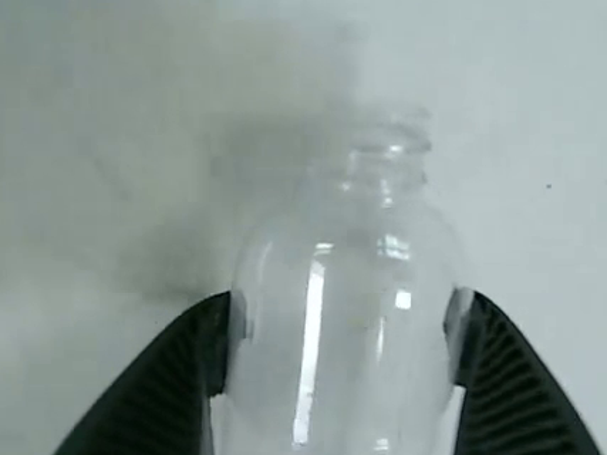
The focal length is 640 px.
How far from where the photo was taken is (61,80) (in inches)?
5.20

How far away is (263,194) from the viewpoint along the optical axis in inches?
5.80

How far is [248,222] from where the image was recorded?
0.485 feet

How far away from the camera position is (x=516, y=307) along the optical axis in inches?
6.81

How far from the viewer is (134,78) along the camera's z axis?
0.443ft

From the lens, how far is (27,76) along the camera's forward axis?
0.428 feet
